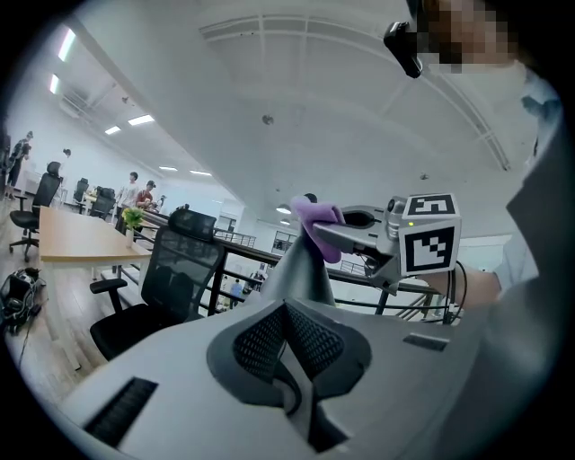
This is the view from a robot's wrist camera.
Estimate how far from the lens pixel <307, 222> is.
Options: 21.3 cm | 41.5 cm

21.3 cm

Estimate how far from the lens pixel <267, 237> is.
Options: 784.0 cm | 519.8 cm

784.0 cm

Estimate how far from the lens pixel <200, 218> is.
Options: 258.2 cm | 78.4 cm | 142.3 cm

78.4 cm

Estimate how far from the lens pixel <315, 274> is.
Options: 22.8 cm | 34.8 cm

22.8 cm

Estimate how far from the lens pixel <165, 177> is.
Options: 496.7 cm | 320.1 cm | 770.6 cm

496.7 cm

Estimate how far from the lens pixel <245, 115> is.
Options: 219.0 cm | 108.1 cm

219.0 cm

